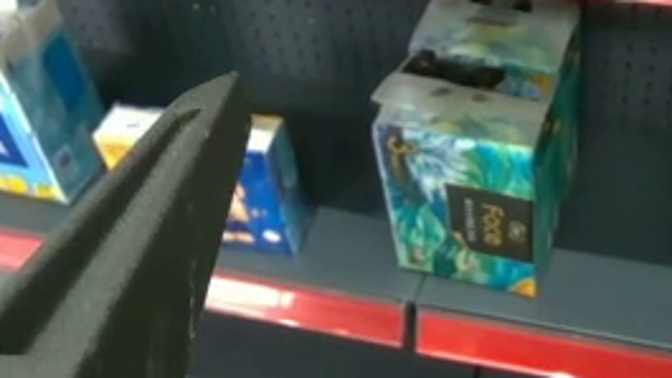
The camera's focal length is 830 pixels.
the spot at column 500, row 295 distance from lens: 72.9 cm
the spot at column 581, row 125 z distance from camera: 86.5 cm
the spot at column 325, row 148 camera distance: 89.9 cm
